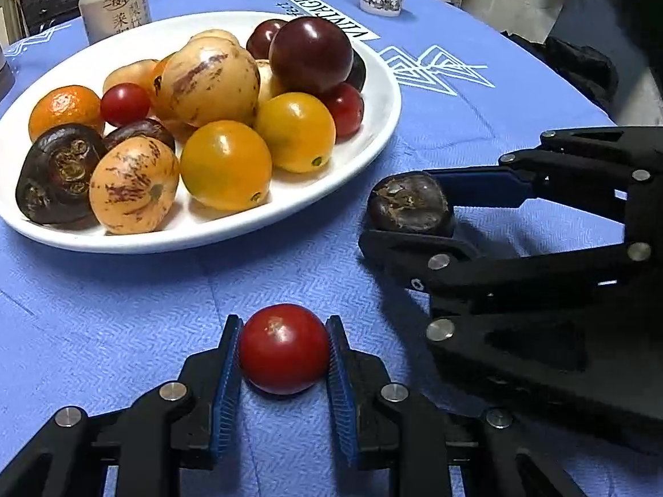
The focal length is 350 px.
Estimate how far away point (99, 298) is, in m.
0.138
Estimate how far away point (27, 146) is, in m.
0.178
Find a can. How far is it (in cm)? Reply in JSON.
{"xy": [114, 5], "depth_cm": 22.8}
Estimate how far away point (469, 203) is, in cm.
14.3
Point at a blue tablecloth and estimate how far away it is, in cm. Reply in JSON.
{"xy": [66, 305], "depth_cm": 13.5}
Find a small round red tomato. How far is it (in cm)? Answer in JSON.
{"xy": [283, 348], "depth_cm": 9.9}
